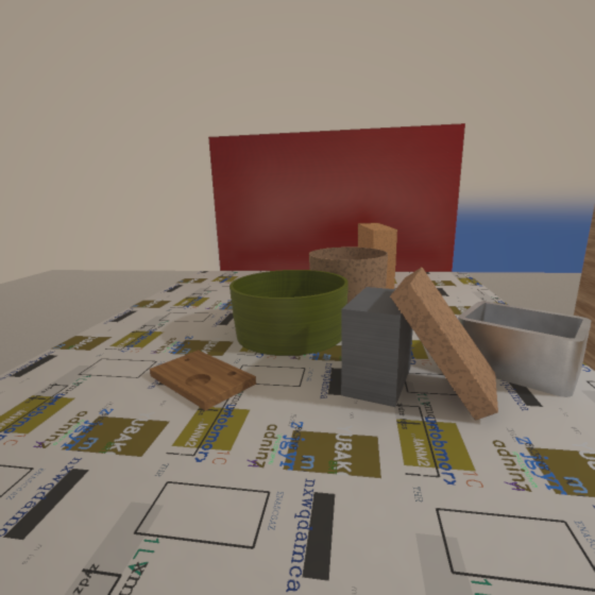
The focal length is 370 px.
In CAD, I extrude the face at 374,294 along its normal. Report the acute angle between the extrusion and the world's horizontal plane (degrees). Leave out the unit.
90
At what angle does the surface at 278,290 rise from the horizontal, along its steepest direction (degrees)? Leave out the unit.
87
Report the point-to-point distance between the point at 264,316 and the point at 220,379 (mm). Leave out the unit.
82
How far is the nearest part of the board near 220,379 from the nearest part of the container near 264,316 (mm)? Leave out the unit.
44
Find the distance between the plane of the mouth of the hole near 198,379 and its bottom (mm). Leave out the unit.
5
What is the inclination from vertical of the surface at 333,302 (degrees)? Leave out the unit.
2
